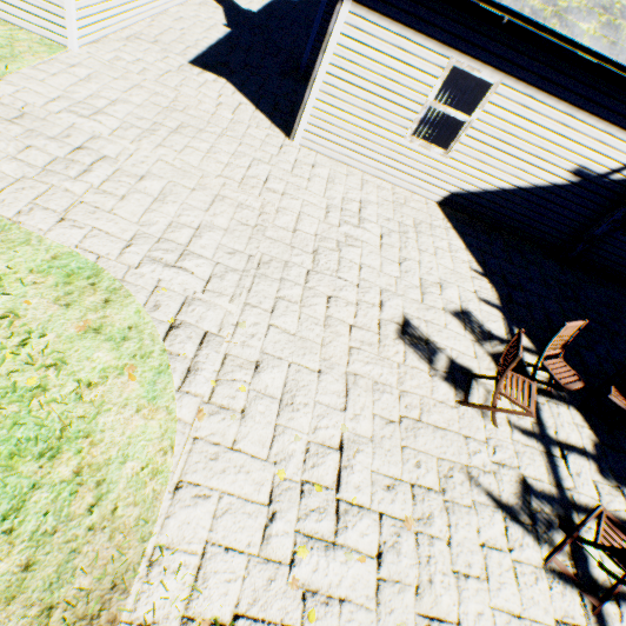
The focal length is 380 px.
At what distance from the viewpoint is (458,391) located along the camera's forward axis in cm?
533

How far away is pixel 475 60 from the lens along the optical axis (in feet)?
21.6

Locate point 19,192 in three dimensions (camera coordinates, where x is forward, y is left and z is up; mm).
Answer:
(4522, 3787, 1557)

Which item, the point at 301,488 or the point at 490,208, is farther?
the point at 490,208

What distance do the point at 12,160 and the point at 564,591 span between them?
8.30 meters

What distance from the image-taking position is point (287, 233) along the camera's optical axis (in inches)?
238

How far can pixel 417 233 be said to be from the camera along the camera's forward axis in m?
7.55

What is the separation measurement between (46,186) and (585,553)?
25.9 ft

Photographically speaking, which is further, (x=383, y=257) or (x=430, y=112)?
(x=430, y=112)

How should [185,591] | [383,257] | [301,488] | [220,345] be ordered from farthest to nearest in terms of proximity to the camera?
[383,257] → [220,345] → [301,488] → [185,591]

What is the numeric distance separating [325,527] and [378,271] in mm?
3934

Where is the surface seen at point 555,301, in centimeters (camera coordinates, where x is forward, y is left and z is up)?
(787, -482, 25)

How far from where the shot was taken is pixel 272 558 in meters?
3.30

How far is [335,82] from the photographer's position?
278 inches

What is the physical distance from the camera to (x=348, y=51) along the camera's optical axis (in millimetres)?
6660

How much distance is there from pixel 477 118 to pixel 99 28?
26.8ft

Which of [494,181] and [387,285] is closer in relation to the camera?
[387,285]

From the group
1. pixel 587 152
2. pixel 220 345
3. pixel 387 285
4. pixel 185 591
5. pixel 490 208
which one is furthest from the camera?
pixel 490 208

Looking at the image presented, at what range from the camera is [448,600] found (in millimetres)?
3677

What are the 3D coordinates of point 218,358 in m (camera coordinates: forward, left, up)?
(4.22, 1.08, -0.50)

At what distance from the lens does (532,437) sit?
5.34 metres

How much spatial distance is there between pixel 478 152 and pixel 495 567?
7082 mm

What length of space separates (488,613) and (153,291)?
4.70 meters
